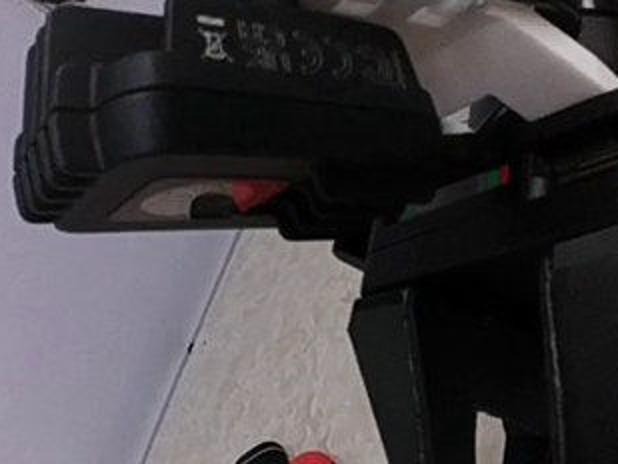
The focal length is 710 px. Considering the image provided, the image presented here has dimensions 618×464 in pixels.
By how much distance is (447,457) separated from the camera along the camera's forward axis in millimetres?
127

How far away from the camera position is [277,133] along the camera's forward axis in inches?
3.20

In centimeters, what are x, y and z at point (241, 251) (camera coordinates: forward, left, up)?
(82.4, 7.9, -2.2)

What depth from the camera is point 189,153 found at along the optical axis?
0.250ft

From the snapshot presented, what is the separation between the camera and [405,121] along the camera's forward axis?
92 millimetres

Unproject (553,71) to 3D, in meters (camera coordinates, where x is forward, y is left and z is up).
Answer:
(0.111, -0.040, 0.027)

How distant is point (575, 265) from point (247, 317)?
2.081 ft

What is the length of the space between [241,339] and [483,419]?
34.3cm

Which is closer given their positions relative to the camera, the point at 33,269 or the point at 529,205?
the point at 529,205

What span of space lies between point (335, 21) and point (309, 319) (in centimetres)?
56.0

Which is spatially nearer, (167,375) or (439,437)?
(439,437)

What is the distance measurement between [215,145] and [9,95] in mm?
736

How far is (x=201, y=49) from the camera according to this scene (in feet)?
0.253

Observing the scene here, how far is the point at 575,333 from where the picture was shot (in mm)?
101

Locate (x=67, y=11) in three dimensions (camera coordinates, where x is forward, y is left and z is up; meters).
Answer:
(0.081, 0.030, 0.028)

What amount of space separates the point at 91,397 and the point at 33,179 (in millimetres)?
688

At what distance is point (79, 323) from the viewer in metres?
0.726

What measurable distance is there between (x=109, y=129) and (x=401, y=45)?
4.3 centimetres

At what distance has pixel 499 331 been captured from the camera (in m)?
0.142

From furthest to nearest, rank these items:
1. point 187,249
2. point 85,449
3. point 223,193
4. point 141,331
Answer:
1. point 187,249
2. point 141,331
3. point 85,449
4. point 223,193

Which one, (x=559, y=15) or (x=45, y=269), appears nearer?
(x=559, y=15)

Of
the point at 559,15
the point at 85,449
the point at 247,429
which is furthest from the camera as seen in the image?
the point at 85,449

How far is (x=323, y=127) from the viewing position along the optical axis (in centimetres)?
8.5
